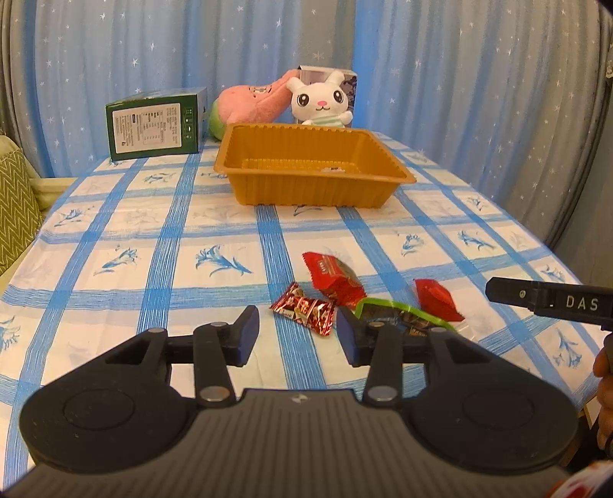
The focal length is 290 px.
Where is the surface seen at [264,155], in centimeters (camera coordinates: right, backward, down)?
(-6.4, -51.0, -16.1)

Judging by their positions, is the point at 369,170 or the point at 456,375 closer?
the point at 456,375

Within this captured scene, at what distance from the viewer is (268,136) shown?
495mm

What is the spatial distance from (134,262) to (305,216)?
0.734ft

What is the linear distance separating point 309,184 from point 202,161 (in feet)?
0.859

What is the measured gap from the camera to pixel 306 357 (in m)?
0.209

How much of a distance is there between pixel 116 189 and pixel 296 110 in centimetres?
39.1

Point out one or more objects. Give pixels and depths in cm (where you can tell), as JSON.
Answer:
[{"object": "green box", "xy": [154, 126], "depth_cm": 49.6}, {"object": "orange plastic tray", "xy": [314, 168]}, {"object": "white bunny plush", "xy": [320, 102], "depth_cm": 54.0}, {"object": "large red packet", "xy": [333, 277], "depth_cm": 22.9}, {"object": "small red wrapped candy", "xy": [302, 308], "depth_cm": 23.4}, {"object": "grey box", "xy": [351, 82], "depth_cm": 58.6}]

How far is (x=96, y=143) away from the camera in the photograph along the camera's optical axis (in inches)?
35.26

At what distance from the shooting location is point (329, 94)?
53.8cm

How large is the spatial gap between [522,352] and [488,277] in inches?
4.61

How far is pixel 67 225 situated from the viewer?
1.018 feet

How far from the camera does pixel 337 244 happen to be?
13.18 inches

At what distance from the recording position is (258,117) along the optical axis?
1.970 feet

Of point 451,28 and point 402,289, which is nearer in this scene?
point 402,289

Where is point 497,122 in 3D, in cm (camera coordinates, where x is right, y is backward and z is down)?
(74.8, -81.7, -45.2)

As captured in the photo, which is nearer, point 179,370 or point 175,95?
point 179,370

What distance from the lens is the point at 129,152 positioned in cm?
50.8
